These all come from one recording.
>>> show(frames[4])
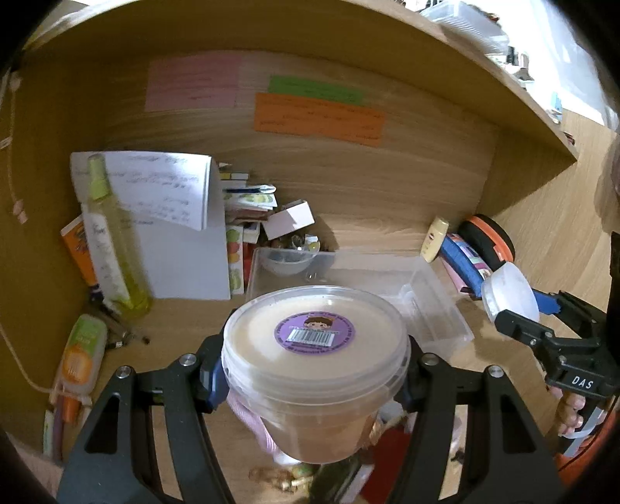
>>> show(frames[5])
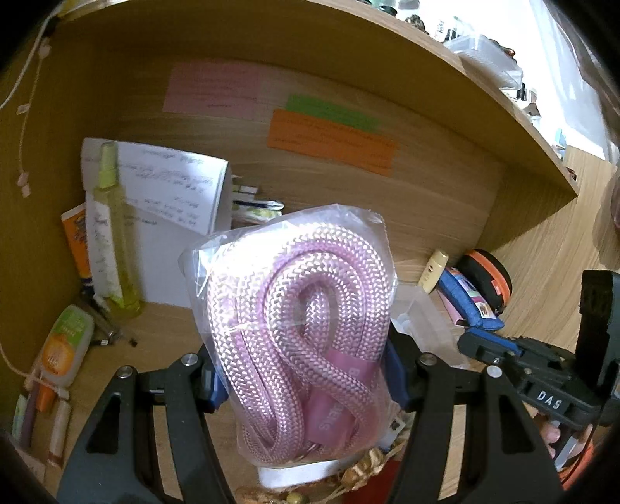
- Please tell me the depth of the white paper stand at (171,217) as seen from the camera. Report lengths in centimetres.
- 19.7 cm
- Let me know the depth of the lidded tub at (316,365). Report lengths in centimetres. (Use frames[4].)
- 7.3 cm
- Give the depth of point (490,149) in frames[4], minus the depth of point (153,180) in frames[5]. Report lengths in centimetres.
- 21.0 cm
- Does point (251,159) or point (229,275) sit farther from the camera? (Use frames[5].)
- point (251,159)
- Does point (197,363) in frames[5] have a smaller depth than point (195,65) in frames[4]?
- yes
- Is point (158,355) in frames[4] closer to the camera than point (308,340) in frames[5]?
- no
